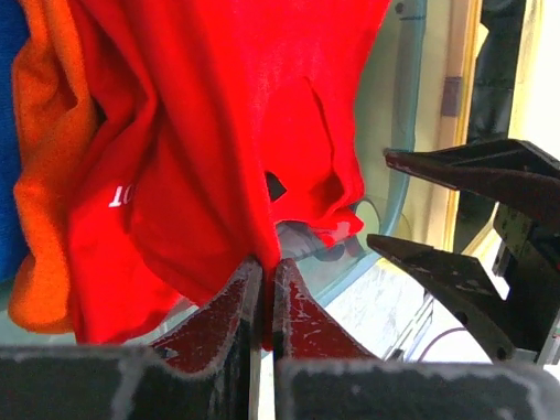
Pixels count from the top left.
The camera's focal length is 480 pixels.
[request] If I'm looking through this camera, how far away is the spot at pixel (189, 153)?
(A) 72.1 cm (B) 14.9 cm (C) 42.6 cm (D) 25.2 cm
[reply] B
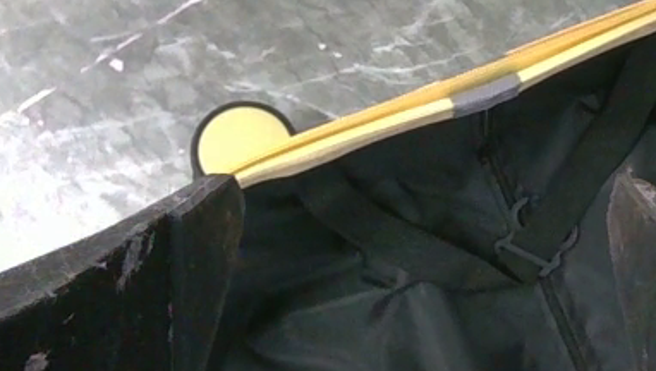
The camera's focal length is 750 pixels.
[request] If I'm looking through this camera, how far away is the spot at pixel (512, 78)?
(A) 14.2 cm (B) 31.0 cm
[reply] B
